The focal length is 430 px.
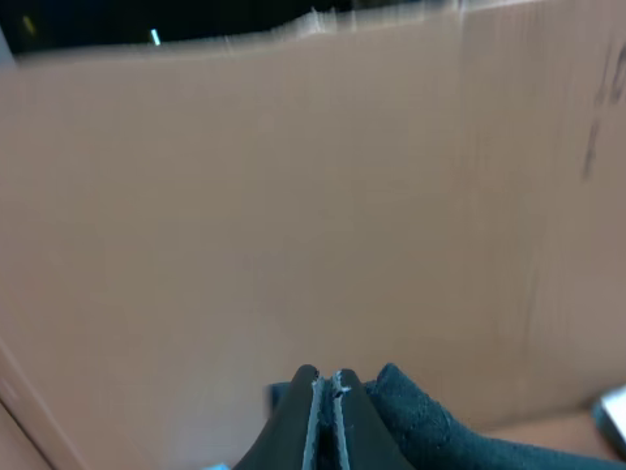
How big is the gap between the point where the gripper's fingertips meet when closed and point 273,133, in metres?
0.430

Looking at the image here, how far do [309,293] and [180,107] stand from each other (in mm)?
302

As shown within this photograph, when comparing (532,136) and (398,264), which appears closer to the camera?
(532,136)

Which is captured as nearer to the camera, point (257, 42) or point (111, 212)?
point (257, 42)

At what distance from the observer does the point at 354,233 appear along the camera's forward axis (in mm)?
572

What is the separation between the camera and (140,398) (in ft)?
2.272

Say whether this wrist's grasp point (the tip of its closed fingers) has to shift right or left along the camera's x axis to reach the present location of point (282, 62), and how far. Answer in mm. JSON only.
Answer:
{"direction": "left", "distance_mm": 35}

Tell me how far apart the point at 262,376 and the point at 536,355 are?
477 millimetres

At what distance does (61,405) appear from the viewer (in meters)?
0.685

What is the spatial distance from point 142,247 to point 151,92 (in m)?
0.200

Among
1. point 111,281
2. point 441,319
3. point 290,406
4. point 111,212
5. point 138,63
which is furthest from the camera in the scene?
point 441,319

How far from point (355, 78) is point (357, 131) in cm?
6.0

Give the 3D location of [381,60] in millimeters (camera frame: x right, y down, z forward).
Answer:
(76, -192, 465)

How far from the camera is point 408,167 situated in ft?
1.747

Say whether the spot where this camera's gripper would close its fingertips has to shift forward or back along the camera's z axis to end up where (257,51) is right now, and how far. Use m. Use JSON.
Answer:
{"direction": "forward", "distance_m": 0.356}

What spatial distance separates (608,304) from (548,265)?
0.525ft

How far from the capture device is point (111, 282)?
579mm

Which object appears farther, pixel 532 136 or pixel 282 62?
pixel 532 136

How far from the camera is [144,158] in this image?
0.498 metres

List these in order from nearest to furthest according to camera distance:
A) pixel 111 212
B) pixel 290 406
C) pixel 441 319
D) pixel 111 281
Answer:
1. pixel 290 406
2. pixel 111 212
3. pixel 111 281
4. pixel 441 319

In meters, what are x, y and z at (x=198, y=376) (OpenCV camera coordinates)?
(-0.182, 0.226, 0.680)

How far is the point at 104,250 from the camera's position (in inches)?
21.81

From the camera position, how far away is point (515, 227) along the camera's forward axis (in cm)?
59.6

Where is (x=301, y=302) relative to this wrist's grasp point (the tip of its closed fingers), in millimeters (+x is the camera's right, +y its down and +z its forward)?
(-18, 64, 527)

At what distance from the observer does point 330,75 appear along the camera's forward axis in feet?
1.535

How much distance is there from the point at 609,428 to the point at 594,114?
1.953 feet

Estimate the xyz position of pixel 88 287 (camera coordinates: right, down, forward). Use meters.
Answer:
(-0.304, 0.072, 0.581)
